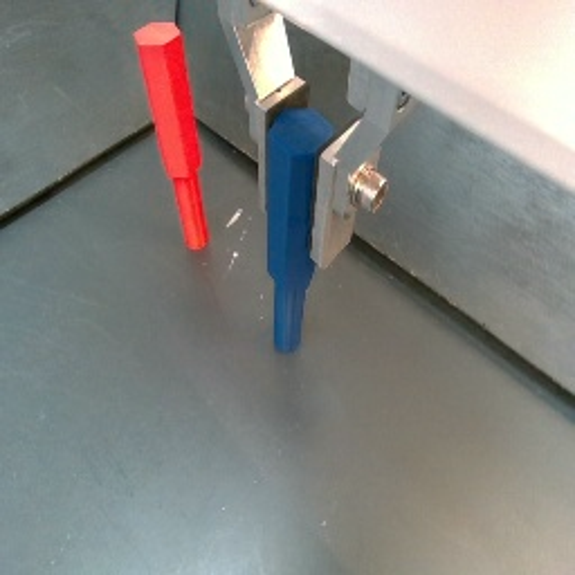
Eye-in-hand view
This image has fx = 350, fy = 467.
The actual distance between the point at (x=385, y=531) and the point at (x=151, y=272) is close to 17.2 cm.
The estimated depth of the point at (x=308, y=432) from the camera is 17.2 cm.
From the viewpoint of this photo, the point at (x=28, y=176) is 25.2 cm away.
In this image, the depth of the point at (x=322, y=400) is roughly 18.1 cm.
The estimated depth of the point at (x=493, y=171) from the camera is 19.2 cm.
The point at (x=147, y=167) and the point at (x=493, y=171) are 24.4 cm apart.
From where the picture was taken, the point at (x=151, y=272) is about 22.5 cm away.
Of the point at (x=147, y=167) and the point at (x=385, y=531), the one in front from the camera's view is the point at (x=385, y=531).
